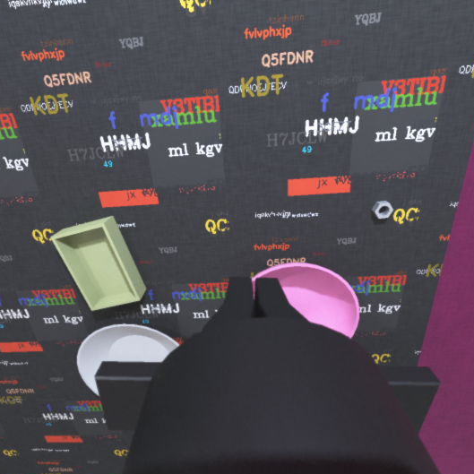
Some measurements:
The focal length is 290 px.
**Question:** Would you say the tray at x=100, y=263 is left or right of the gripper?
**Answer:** Left, I think.

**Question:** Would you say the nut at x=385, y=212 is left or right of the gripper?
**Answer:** Right, I think.

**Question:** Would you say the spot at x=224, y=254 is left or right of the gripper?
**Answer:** Left, I think.

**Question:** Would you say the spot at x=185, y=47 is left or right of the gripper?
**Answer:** Left, I think.

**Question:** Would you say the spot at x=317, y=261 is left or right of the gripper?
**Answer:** Right, I think.

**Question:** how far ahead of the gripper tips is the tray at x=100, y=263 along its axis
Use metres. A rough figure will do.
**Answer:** Something like 0.20 metres.

